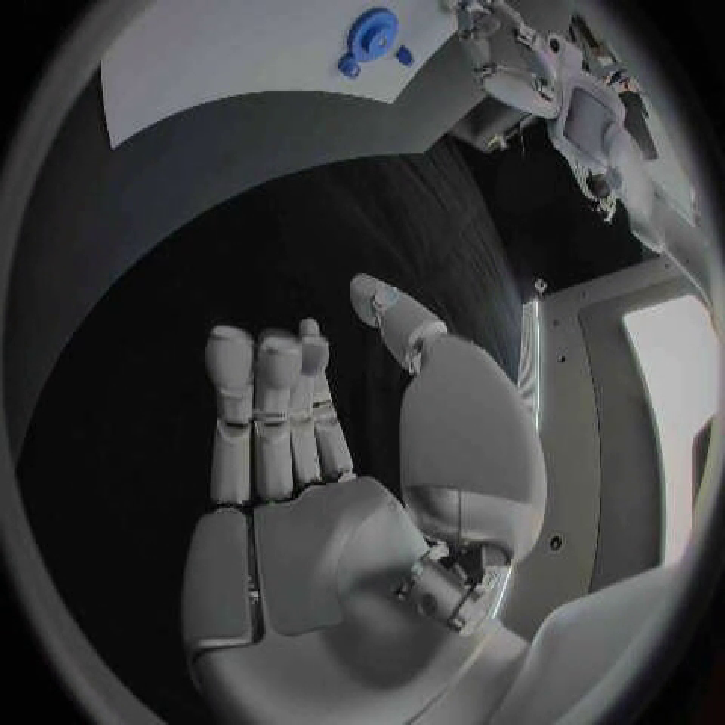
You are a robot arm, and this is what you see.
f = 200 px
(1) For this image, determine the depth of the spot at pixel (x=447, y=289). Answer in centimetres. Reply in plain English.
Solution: Looks like 121.9 centimetres.
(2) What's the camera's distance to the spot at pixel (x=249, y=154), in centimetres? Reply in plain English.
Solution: I'd estimate 18.2 centimetres.
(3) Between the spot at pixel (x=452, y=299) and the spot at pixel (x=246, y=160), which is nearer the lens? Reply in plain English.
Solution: That would be the spot at pixel (x=246, y=160).
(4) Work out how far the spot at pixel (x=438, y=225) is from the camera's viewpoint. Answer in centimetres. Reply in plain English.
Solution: I'd estimate 125.9 centimetres.
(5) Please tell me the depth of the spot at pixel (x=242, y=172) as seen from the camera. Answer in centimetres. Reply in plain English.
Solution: About 19.9 centimetres.
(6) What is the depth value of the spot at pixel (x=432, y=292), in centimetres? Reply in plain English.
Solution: Estimated at 109.5 centimetres.
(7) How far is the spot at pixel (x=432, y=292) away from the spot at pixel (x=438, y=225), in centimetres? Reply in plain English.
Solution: I get 50.6 centimetres.
